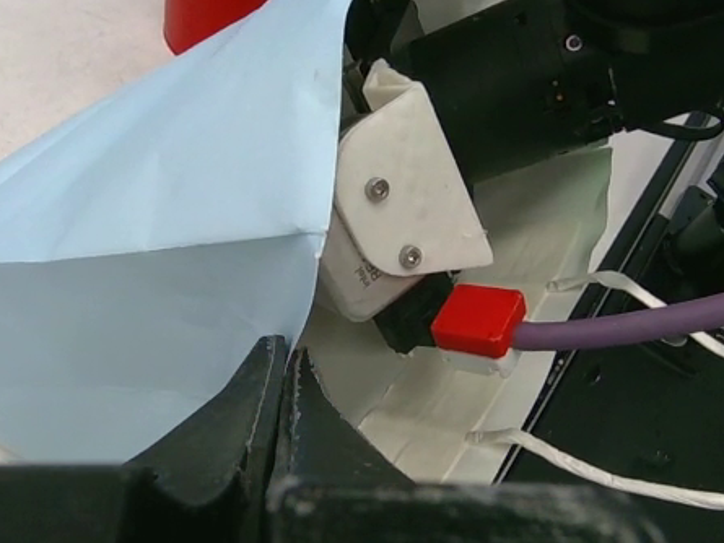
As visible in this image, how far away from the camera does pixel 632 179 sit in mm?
597

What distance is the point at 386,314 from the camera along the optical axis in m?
0.174

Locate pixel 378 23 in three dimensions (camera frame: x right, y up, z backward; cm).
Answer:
(0.5, 8.3, -21.7)

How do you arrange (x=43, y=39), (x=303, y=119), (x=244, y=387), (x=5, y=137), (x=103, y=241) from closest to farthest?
1. (x=244, y=387)
2. (x=303, y=119)
3. (x=103, y=241)
4. (x=5, y=137)
5. (x=43, y=39)

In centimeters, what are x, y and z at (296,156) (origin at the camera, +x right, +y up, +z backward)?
(-1.4, 2.4, -13.4)

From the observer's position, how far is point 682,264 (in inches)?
20.91

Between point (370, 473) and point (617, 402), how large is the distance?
0.422 m

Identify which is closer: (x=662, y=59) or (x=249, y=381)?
(x=249, y=381)

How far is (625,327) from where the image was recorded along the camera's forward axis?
0.511ft

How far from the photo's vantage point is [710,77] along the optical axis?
0.197 metres

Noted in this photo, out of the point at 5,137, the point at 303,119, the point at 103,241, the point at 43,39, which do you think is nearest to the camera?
the point at 303,119

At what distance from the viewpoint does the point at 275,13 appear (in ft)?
0.522

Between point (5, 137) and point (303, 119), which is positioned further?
point (5, 137)

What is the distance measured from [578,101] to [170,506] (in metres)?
0.203

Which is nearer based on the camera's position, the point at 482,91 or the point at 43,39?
the point at 482,91

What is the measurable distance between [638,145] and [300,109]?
571 millimetres

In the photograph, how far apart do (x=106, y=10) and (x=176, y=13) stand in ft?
0.261

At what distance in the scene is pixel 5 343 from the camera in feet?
0.706

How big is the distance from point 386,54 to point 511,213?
0.414 ft

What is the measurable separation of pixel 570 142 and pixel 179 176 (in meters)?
0.138

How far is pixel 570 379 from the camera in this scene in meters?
0.454

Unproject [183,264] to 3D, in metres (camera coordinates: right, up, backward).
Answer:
(-0.042, 0.002, -0.149)

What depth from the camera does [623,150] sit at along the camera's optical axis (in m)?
0.620
